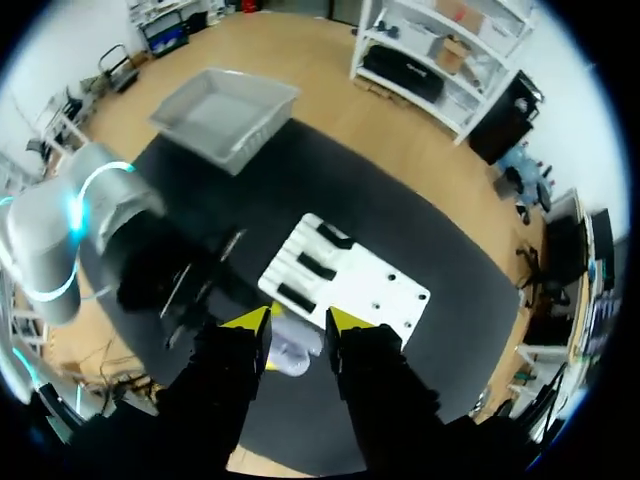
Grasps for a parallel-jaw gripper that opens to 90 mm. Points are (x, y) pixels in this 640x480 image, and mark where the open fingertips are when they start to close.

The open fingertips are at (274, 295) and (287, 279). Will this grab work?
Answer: Yes

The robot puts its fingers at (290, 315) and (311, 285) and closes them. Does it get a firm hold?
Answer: Yes

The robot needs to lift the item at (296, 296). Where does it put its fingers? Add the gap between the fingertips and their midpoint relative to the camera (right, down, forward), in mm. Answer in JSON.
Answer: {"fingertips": [[289, 307], [302, 287]], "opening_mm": 41, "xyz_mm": [-18, 109, 348]}

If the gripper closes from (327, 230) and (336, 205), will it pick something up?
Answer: No

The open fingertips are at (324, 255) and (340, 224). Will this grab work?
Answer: Yes

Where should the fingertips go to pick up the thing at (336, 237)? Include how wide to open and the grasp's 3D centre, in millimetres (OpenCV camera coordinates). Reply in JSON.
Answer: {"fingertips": [[327, 248], [337, 230]], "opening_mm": 38, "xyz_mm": [46, 11, 372]}

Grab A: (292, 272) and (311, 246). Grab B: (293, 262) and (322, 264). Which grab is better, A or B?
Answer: A

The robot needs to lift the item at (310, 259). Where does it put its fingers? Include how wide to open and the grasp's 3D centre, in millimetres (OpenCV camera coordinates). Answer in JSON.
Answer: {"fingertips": [[308, 277], [321, 258]], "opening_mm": 41, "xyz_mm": [14, 58, 357]}

